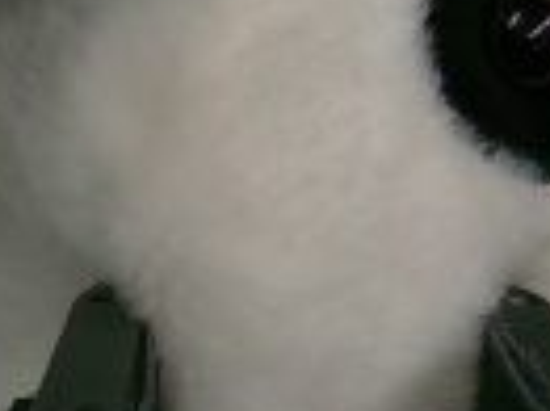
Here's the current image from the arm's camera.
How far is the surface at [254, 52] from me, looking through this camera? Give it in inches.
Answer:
4.2 in.
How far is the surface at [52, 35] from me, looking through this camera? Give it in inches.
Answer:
4.3 in.
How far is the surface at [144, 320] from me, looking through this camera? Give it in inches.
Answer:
4.2 in.
